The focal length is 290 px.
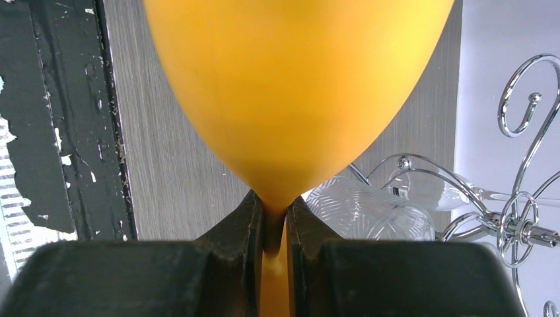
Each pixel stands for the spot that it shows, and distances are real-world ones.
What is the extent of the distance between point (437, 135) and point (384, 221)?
0.579 meters

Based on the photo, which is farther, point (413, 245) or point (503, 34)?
point (503, 34)

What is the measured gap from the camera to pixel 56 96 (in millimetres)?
327

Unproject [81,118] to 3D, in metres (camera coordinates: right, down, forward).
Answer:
(-0.241, -0.049, 0.340)

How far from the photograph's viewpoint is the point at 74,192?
1.134 ft

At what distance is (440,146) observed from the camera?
669 millimetres

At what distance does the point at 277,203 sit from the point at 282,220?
12 mm

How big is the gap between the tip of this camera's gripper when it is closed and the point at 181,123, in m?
0.288

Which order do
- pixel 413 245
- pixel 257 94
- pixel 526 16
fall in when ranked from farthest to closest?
pixel 526 16, pixel 257 94, pixel 413 245

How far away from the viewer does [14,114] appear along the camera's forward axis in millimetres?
310

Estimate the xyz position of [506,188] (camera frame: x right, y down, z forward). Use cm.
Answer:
(50.1, 6.5, 63.1)

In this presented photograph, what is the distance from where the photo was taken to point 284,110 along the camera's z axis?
0.235 feet

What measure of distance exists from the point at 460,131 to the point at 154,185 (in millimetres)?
692

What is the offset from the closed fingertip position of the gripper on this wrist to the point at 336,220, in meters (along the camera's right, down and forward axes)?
(0.040, 0.025, 0.045)

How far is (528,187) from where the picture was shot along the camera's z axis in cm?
59.4

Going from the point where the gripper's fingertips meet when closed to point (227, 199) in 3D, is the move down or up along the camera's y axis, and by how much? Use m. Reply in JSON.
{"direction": "down", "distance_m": 0.045}

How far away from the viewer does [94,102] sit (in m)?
0.344

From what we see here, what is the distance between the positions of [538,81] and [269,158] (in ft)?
2.347

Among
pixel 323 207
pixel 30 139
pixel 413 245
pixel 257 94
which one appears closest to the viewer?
pixel 413 245

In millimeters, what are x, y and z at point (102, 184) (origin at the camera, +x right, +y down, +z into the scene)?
(-228, 32, 359)

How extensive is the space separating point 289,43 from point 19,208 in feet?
1.333

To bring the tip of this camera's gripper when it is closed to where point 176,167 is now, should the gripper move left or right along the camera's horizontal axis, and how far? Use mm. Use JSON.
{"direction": "left", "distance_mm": 144}

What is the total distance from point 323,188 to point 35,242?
1.145 ft

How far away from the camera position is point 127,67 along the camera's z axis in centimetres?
35.6

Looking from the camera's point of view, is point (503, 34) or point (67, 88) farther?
point (503, 34)

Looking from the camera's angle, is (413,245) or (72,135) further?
(72,135)

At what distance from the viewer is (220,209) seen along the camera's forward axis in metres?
0.438
